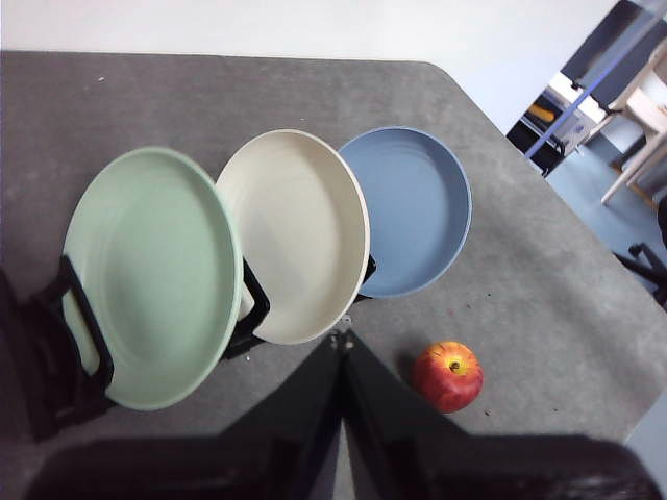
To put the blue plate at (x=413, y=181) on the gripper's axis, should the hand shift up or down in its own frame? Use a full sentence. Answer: In the gripper frame, pointing straight at the blue plate at (x=413, y=181) requires the gripper to move down.
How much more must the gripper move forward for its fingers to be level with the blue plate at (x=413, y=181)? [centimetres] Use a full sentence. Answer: Moving straight along its axis, the tool tip reaches the level of the blue plate at (x=413, y=181) after 42.9 centimetres.
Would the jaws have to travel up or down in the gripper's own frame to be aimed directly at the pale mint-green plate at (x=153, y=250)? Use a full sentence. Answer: For pointing at the pale mint-green plate at (x=153, y=250), the required vertical shift in the tool frame is down.
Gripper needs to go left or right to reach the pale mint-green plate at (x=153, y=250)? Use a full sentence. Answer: From the hand's current position, the pale mint-green plate at (x=153, y=250) is to the left.
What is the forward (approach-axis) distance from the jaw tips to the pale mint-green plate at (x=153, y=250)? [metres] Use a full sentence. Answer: The forward offset of the pale mint-green plate at (x=153, y=250) from the gripper's fingertips along the gripper's pointing direction is 0.260 metres.
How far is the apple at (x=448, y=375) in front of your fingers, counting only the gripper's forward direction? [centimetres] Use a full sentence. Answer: The approach-axis offset between the TCP and the apple at (x=448, y=375) is 30.3 centimetres.
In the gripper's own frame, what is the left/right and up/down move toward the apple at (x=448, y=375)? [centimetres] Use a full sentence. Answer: Aligning the claw with the apple at (x=448, y=375) in gripper coordinates takes 11.2 centimetres to the right and 22.4 centimetres down.
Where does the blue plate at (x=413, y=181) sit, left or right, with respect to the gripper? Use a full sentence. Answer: Relative to the gripper, the blue plate at (x=413, y=181) is on the right.
